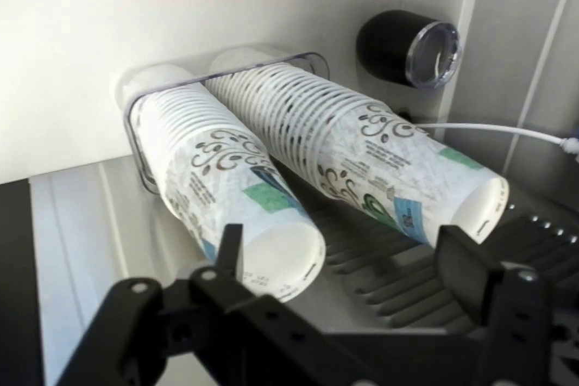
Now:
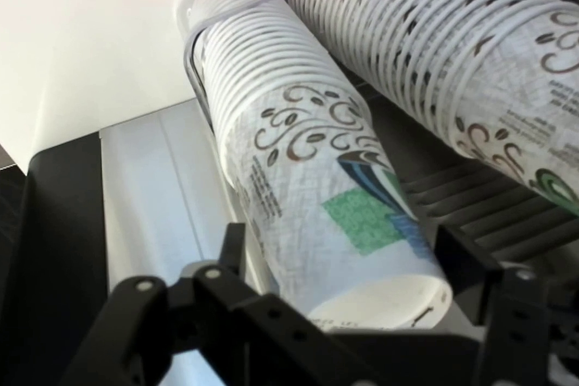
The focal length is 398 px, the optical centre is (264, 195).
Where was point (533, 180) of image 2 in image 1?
[363, 203]
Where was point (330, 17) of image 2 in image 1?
[236, 101]
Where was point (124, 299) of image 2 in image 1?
on the gripper
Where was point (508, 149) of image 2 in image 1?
[347, 183]
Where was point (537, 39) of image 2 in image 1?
[359, 118]
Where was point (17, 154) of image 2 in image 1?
out of view
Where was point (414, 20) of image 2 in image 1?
[291, 104]
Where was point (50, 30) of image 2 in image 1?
[2, 87]
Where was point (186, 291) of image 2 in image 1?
on the gripper
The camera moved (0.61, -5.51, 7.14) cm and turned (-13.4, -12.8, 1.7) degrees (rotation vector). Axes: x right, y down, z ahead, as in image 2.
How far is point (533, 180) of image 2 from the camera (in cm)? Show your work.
In image 1: (363, 203)
Lens distortion: small
Corrected for the turn = (363, 203) rotated by (13.4, 12.8, -1.7) degrees = (468, 100)
Shift in y = 100 - 180 = -80 px
Pixels from centre = 100 - 195 = -95 px
Depth = (focal length · move down - pixels from centre · move ahead) / shift = (398 · (-5.51) - (-95) · 7.14) / (-80) = (-2192.98 - (-678.3)) / (-80) = -1514.68 / (-80) = 18.9 cm
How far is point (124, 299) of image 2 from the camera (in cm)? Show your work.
In image 1: it moves with the camera, so can't triangulate
Depth ≈ 10.5 cm
